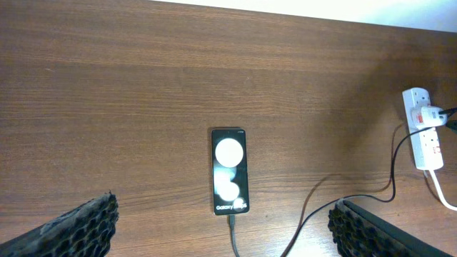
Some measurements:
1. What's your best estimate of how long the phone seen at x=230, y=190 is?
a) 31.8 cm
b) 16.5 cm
b
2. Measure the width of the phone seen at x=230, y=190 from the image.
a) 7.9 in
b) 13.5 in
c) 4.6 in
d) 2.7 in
d
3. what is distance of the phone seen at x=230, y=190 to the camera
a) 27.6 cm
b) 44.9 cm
b
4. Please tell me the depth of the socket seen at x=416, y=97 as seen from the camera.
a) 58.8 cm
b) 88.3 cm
a
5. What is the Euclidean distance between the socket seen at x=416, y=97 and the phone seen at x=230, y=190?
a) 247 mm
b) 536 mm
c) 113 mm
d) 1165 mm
b
